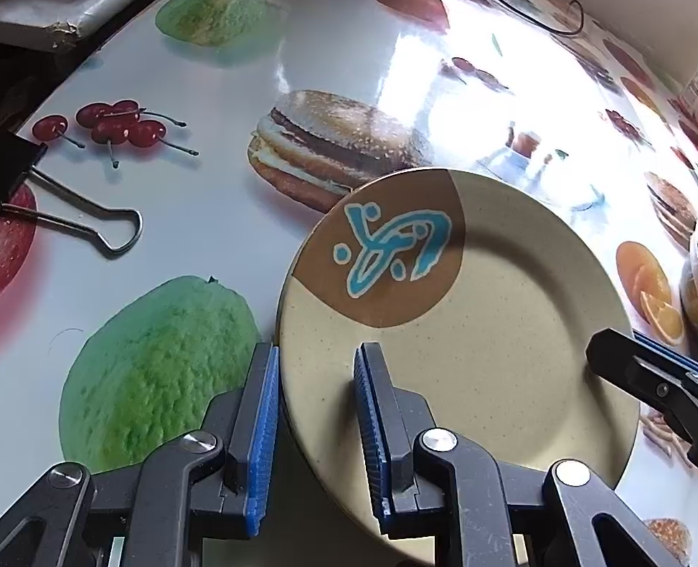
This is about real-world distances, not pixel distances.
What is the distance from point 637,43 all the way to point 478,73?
0.521 meters

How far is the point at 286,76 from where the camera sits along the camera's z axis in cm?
22.5

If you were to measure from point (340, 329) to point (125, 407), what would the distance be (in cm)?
7.8

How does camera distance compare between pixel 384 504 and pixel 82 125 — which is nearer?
pixel 384 504

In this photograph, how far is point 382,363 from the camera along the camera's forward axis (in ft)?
0.366

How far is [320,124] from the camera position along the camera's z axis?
0.215m

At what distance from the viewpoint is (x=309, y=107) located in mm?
219

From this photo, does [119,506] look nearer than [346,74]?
Yes

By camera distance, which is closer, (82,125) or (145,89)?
(82,125)

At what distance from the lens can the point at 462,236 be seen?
164 mm

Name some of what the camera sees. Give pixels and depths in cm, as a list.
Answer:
- binder clip (29,195): 15.0 cm

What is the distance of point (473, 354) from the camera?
149mm

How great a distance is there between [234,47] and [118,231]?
0.455ft

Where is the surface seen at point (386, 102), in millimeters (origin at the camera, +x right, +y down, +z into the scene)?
(23, -104, 239)

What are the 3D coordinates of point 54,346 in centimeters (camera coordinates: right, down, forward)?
(-10.4, 2.5, 13.1)

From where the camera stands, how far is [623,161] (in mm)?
306

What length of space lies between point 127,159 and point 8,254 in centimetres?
6.9

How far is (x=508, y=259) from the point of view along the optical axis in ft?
0.553
